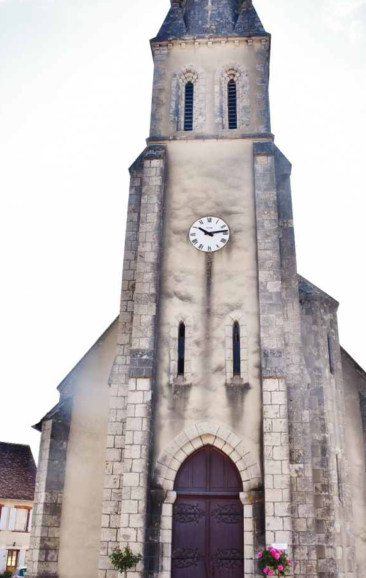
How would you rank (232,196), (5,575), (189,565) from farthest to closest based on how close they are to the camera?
(5,575) > (232,196) > (189,565)

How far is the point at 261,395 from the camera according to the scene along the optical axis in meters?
12.2

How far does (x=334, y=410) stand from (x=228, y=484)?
3913mm

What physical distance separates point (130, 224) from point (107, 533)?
7.21 meters

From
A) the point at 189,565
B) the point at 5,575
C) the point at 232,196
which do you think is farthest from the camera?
the point at 5,575

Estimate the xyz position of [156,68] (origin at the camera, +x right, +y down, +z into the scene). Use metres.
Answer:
(-0.77, -6.41, 16.21)

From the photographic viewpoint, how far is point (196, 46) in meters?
16.2

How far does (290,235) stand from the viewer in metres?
13.8

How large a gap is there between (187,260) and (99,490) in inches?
245

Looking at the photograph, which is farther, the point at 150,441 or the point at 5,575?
the point at 5,575

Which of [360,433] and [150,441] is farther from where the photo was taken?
[360,433]

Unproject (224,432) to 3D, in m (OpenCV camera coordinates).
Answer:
(0.89, 3.07, 12.04)

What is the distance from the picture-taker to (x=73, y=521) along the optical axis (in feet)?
46.5

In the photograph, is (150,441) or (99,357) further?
(99,357)

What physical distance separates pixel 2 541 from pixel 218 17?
2624 cm

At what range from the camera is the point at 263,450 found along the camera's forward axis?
11.8m

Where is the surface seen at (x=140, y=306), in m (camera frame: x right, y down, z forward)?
(-0.98, 0.41, 12.95)

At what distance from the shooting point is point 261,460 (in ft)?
38.8

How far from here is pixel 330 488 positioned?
13.1 m

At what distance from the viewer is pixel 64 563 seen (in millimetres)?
13856

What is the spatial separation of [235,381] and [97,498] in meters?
4.98

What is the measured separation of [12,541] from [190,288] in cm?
2236

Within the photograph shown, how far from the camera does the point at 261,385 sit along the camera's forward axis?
40.1ft
